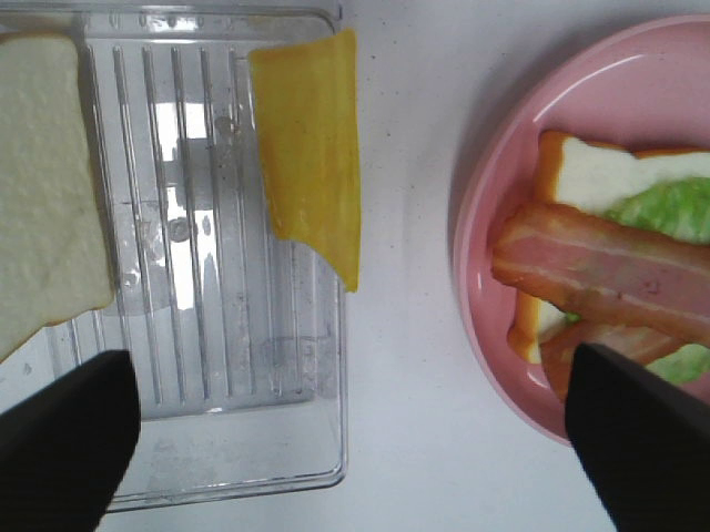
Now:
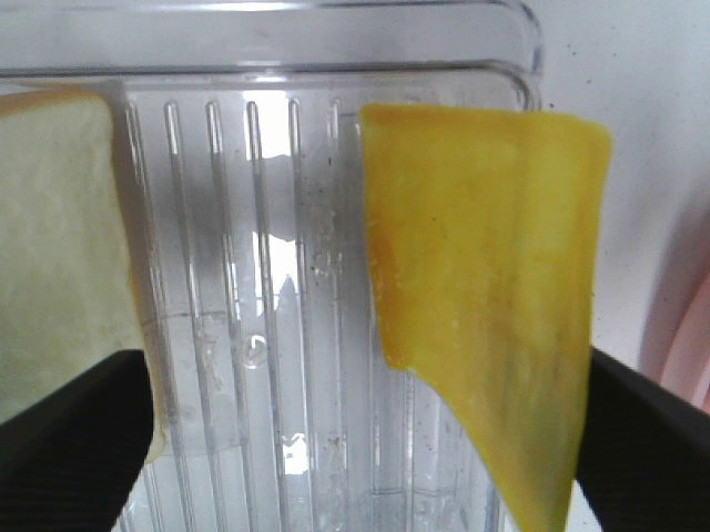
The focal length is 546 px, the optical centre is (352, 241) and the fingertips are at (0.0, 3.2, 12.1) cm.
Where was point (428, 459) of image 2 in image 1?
[309, 311]
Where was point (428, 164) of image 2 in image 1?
[291, 85]
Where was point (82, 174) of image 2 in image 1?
[60, 83]
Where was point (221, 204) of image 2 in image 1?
[153, 120]
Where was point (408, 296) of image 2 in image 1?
[286, 181]
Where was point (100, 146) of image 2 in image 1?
[69, 69]
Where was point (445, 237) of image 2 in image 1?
[305, 132]
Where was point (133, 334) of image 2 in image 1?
[91, 207]
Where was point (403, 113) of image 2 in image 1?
[274, 54]
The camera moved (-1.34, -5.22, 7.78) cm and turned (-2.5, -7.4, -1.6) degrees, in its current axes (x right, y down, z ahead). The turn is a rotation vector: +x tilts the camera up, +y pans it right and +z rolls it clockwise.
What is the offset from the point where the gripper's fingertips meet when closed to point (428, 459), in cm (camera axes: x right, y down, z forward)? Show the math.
Match in image 1: (309, 311)
Lens distortion: small
With the camera's turn undone = (309, 311) rotated by (2.5, 7.4, 1.6) degrees = (378, 287)
Parallax in y = 287 − 459 = -172 px
Pixels from centre = 287 − 241 = 46 px
Depth = (focal length × move down − pixels from centre × move ahead) / parallax = (546 × (-5.22) − 46 × 7.78) / (-172) = (-2850.12 − 357.88) / (-172) = -3208 / (-172) = 18.7 cm
Right of the camera = (x − centre x) × depth / focal length = (428 − 352) × 18.7 / 546 = 2.6 cm
Down from the camera = (y − centre y) × depth / focal length = (459 − 241) × 18.7 / 546 = 7.5 cm
From the fingertips = (right, down, depth) − fingertips = (2.6, 7.5, 18.7) − (0.0, 3.2, 12.1) = (2.6, 4.3, 6.6) cm
Would the fingertips close on that exact spot? no
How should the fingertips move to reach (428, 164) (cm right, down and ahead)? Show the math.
Match in image 1: (291, 85)
Lens distortion: small
With the camera's turn undone = (291, 85) rotated by (2.5, 7.4, 1.6) degrees = (366, 59)
Parallax in y = 59 − 164 = -105 px
Pixels from centre = 59 − 241 = -182 px
Depth = (focal length × move down − pixels from centre × move ahead) / parallax = (546 × (-5.22) − (-182) × 7.78) / (-105) = (-2850.12 − (-1415.96)) / (-105) = -1434.16 / (-105) = 13.7 cm
Right of the camera = (x − centre x) × depth / focal length = (428 − 352) × 13.7 / 546 = 1.9 cm
Down from the camera = (y − centre y) × depth / focal length = (164 − 241) × 13.7 / 546 = -1.9 cm
From the fingertips = (right, down, depth) − fingertips = (1.9, -1.9, 13.7) − (0.0, 3.2, 12.1) = (1.9, -5.1, 1.6) cm
Would the fingertips close on that exact spot? no
